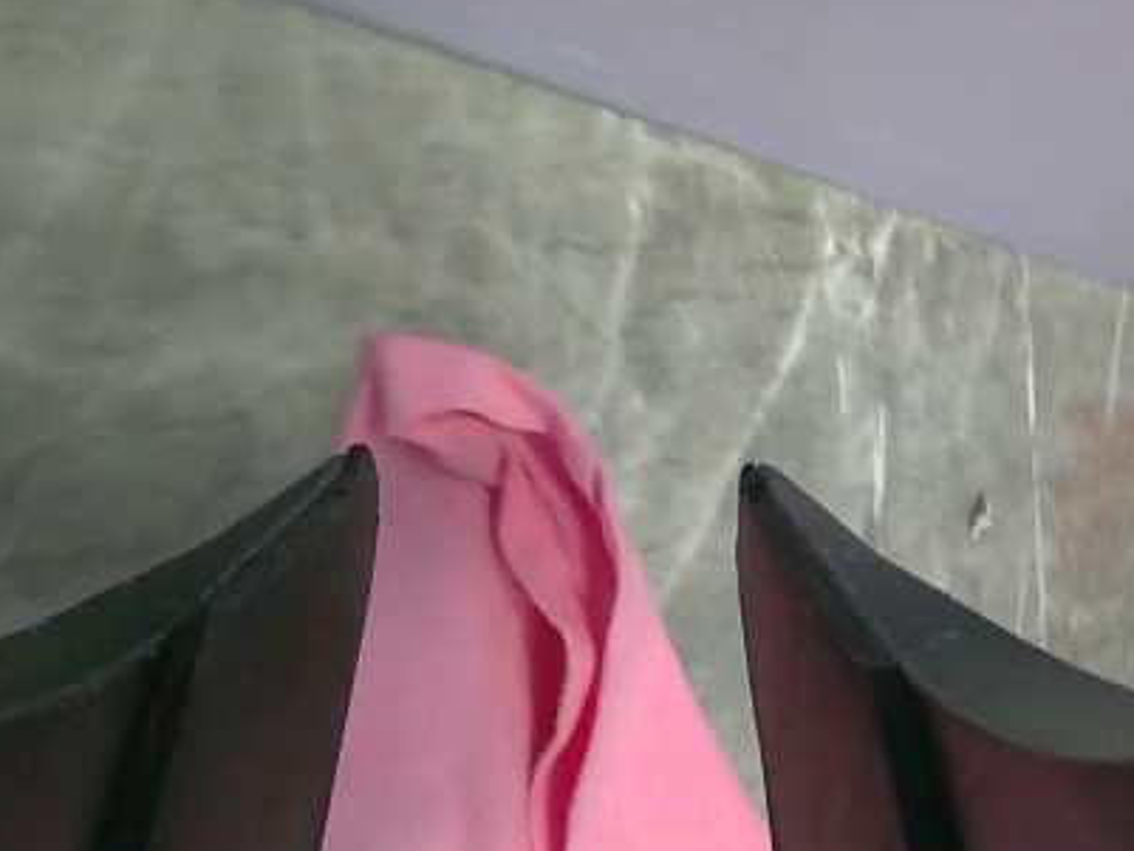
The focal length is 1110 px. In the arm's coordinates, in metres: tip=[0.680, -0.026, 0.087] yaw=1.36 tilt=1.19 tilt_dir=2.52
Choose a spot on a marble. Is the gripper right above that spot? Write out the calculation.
Marble: at (66, 210)
Going straight down, the gripper lands at: (327, 487)
Gap right in the image ≈ -0.047 m
Gap up in the image ≈ 0.039 m
Image right, in the arm's axes = (cos(yaw), sin(yaw)) = (cos(1.36), sin(1.36)) = (0.209, 0.978)
Image up, in the arm's axes = (-sin(yaw), cos(yaw)) = (-0.978, 0.209)
Move = gap right × image right + gap up × image up = -0.047 × (0.209, 0.978) + 0.039 × (-0.978, 0.209) = (-0.048, -0.038) m
Goal = tip + move = (0.680, -0.026) + (-0.048, -0.038) = (0.632, -0.064) m
Length of the move = √((-0.048)² + (-0.038)²) = 0.061 m
Lined up (within 0.02 m)? 0.061 ≥ 0.02, so no
